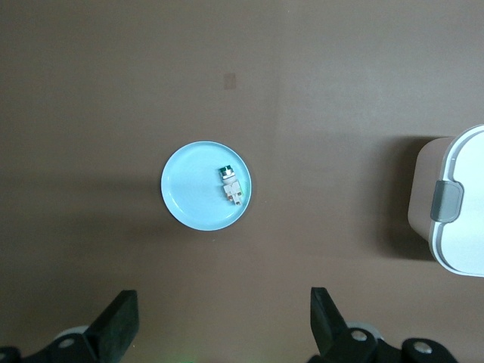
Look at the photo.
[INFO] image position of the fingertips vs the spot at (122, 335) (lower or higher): Higher.
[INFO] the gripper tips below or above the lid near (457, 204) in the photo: Below.
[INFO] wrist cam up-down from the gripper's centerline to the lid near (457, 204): Up: 0.008 meters.
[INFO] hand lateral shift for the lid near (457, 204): Right: 0.335 meters.
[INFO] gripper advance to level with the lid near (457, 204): 0.280 meters.
